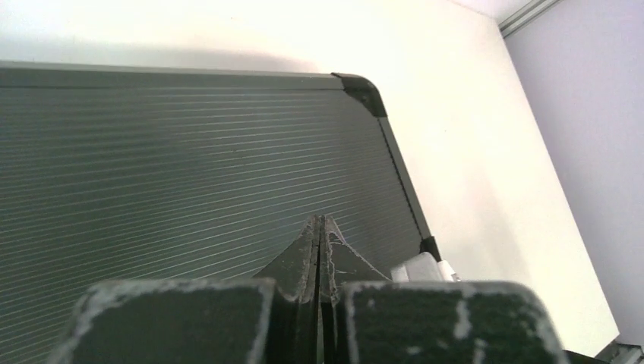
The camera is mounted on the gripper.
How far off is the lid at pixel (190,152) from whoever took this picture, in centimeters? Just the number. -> 19.9
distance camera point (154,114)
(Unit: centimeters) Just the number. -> 19.4
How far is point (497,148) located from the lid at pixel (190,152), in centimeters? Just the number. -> 55.3
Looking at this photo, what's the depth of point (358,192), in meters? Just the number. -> 0.259
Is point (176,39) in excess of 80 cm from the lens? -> No.
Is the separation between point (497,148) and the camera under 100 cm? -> Yes.
